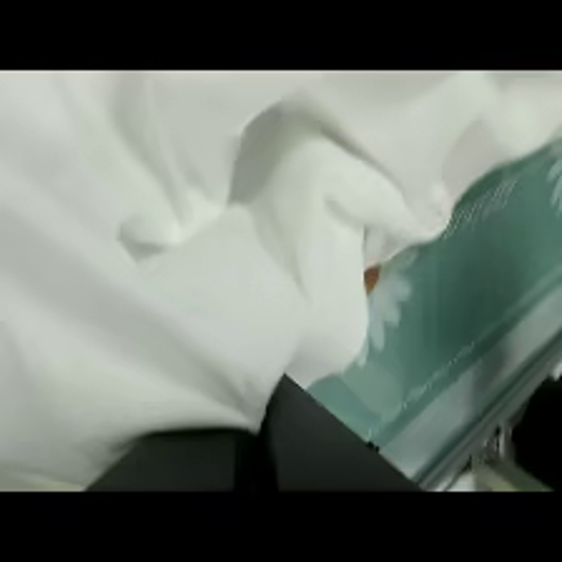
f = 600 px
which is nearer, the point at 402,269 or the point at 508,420 the point at 402,269
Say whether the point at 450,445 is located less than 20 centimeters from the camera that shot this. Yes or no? no
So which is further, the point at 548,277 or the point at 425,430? the point at 548,277
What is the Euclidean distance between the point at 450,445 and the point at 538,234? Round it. 19 centimeters
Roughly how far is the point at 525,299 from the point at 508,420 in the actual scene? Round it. 10 centimeters
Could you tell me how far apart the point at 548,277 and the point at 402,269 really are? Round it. 24 centimeters
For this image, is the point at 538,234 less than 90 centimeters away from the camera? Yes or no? yes
